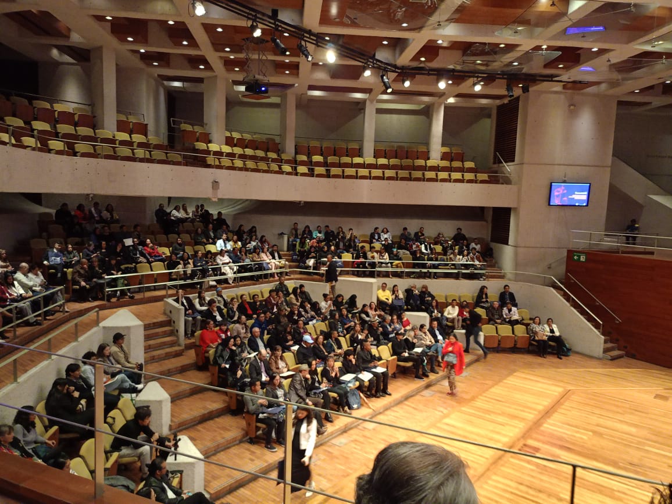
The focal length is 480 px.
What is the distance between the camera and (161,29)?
1188cm

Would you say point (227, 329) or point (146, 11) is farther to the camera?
point (146, 11)

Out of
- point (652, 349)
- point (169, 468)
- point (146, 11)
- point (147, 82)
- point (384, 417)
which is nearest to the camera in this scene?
point (169, 468)

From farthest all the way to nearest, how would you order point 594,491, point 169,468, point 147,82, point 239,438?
point 147,82
point 239,438
point 169,468
point 594,491

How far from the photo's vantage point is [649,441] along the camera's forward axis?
291 inches

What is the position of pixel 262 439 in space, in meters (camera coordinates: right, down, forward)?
(-1.01, 2.58, 6.53)

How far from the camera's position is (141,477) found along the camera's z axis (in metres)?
4.26

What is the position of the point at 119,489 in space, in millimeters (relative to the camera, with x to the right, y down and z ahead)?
(-1092, 1200, 2398)

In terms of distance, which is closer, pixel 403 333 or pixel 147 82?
pixel 403 333

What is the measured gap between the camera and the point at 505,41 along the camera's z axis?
11070 millimetres

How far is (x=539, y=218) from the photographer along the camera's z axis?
52.3ft

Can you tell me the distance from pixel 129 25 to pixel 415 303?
999 cm

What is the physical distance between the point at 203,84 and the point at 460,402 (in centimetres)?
1410

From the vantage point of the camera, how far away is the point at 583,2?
9125mm

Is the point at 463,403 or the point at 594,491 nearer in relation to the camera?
the point at 594,491

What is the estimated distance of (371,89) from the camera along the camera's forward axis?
1652 centimetres

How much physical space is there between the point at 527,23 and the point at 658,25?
105 inches

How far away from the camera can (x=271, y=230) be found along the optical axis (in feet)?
58.2

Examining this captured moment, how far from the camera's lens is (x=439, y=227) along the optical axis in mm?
18844

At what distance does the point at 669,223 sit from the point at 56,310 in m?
18.0

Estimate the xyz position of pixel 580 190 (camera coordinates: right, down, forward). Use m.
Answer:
(8.07, -2.04, 15.70)

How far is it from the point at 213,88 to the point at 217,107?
67 centimetres

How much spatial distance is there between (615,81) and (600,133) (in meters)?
2.50
